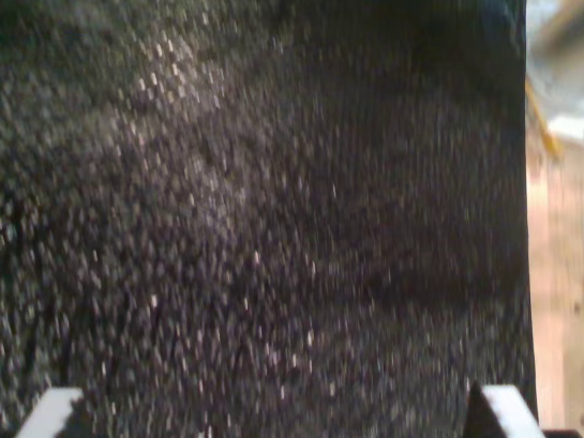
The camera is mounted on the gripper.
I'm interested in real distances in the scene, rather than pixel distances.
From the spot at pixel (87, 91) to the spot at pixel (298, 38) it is 163 mm.
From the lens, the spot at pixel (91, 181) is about 391 mm away.
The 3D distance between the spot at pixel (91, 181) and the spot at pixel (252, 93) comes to 134 mm.
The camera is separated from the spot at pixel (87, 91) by 422 mm.
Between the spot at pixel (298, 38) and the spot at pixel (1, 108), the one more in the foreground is the spot at pixel (1, 108).
